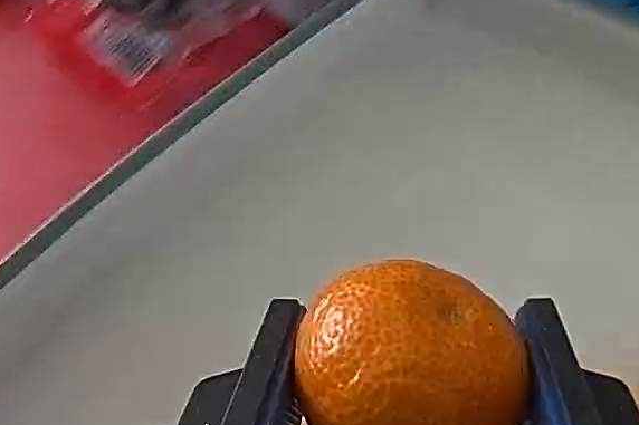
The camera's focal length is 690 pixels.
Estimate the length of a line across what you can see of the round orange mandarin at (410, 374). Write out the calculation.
True size ≈ 3.4 cm
Edges: (295, 374), (530, 374)
Size in the image = 530 - 295 = 235 px
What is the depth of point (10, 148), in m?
0.225
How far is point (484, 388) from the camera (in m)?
0.092
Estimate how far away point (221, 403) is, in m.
0.088
